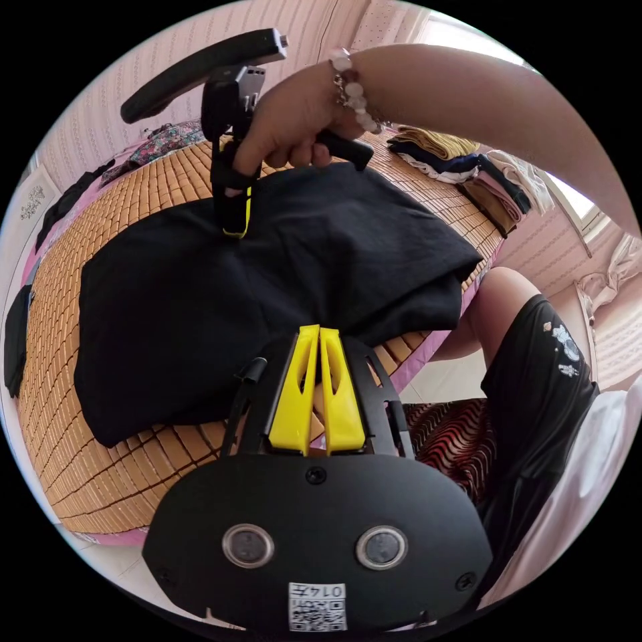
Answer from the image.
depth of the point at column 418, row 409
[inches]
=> 18 in, roughly.
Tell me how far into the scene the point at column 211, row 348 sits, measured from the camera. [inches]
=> 5 in from the camera.
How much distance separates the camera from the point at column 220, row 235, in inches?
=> It's roughly 7 in from the lens.
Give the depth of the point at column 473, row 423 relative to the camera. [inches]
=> Roughly 10 in from the viewpoint.
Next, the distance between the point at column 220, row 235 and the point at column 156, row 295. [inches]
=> Estimated: 4 in.
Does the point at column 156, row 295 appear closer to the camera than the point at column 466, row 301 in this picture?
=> yes
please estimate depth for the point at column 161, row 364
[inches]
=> It's 5 in away.
